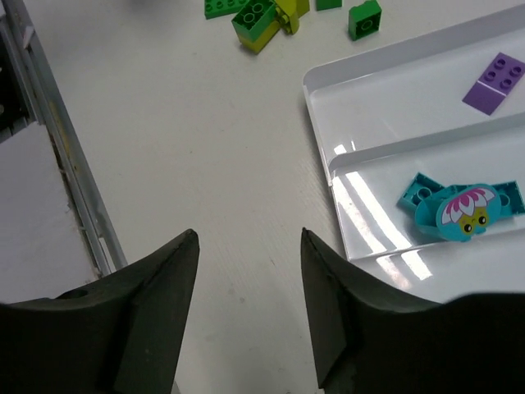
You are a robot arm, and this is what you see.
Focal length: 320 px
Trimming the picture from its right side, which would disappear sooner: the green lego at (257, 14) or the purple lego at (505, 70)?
The purple lego.
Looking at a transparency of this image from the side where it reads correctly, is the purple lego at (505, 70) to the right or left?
Right.
